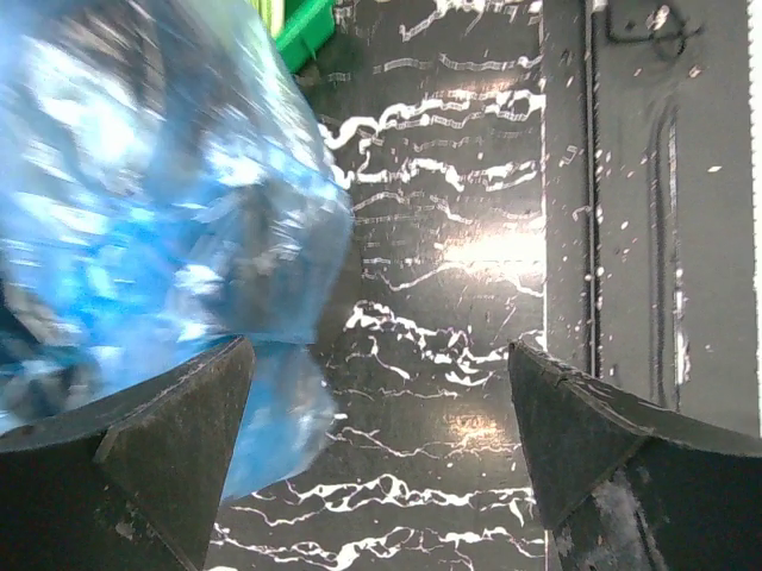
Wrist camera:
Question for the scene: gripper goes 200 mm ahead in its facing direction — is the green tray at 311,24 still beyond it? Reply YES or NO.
YES
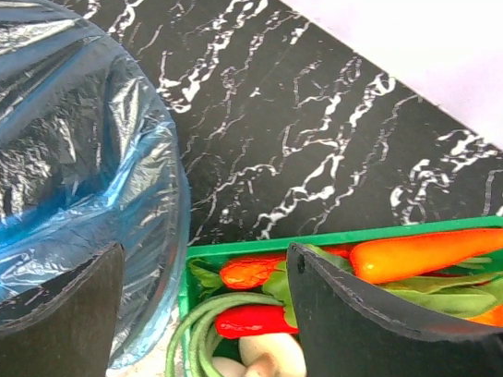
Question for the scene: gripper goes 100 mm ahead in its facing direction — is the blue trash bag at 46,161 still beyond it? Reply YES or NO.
NO
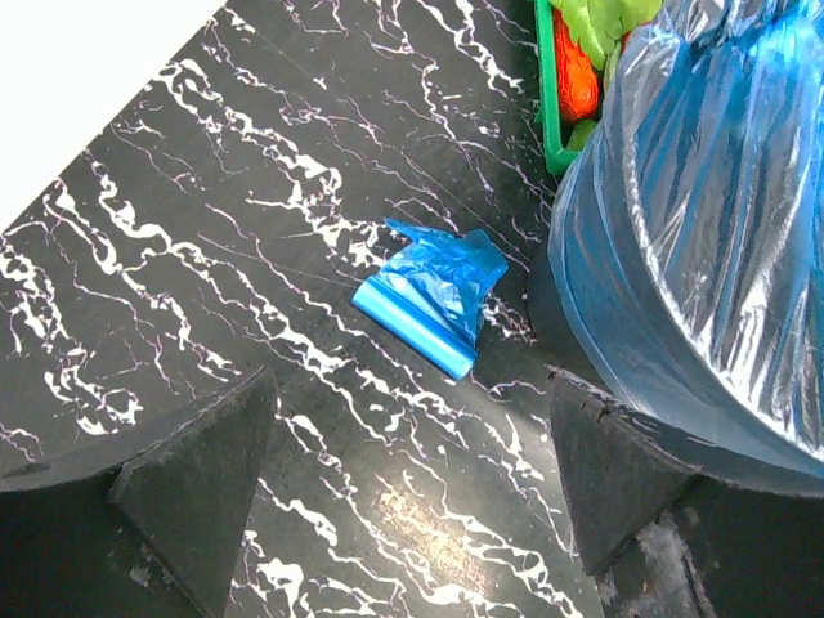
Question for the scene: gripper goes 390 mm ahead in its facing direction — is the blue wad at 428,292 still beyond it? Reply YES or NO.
NO
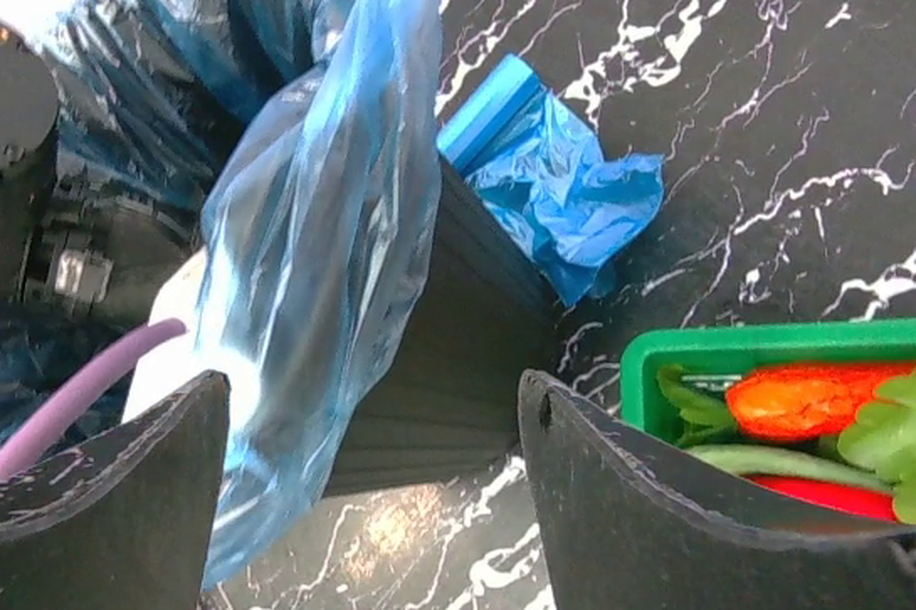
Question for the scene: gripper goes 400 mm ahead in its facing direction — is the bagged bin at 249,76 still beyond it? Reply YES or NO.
NO
